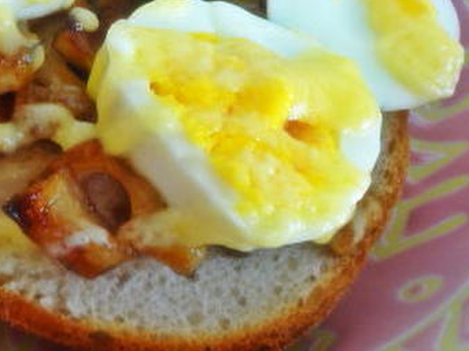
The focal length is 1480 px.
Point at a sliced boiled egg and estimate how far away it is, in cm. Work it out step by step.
Location: (233, 125)
Edges: (102, 48), (359, 196)
Size in the image = √((359 − 102)² + (196 − 48)²) = 297 px
True size ≈ 4.7 cm
Depth = focal length × true size / size in the image = 1480 × 4.7 / 297 = 23.4 cm
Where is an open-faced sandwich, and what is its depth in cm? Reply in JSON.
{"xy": [125, 73], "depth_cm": 23.7}
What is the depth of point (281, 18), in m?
0.26
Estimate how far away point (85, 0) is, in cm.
27.2
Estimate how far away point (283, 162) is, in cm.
23.1
